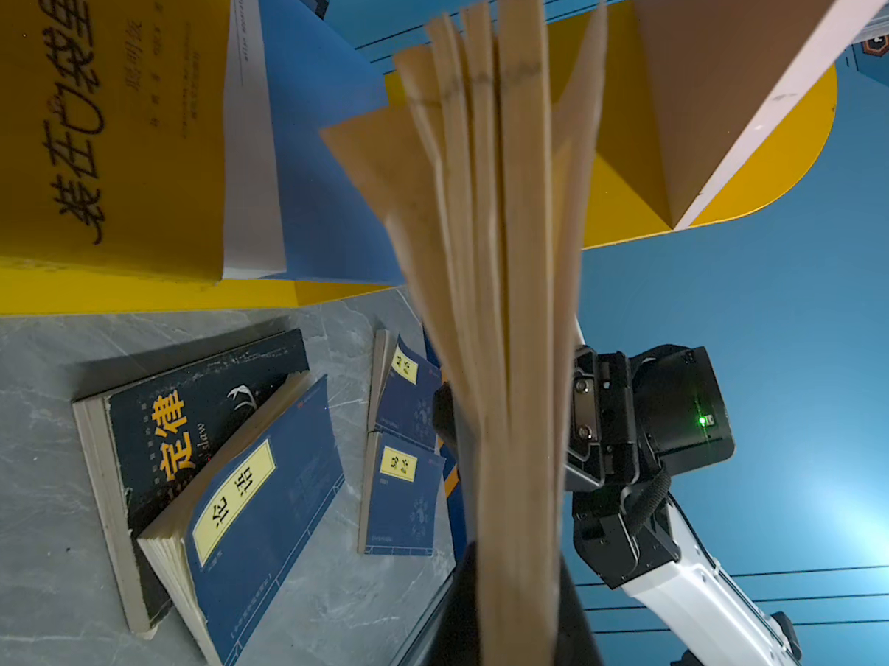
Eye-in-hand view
Prompt: Is the claim 'the yellow book at (15, 67) is not on the right side of the photo' correct?
(A) yes
(B) no
Response: A

Prompt: In a depth visualization where nearer surfaces are drawn brighter, which would appear darker, the yellow book at (15, 67) or the navy book at (260, 510)?
(A) the navy book
(B) the yellow book
Response: A

Prompt: If both were identical tools, which would look smaller to this wrist camera, the yellow book at (15, 67) or the navy book at (260, 510)?
(A) the yellow book
(B) the navy book
Response: B

Prompt: Cropping in from just one edge, from which edge, top or bottom, would the navy book at (260, 510) survive longer than the yellow book at (15, 67)?
(A) bottom
(B) top
Response: B

Prompt: Suppose the navy book at (260, 510) moved straight down the image without any sideways drift. Would it end up in the left half of the frame?
(A) yes
(B) no
Response: A

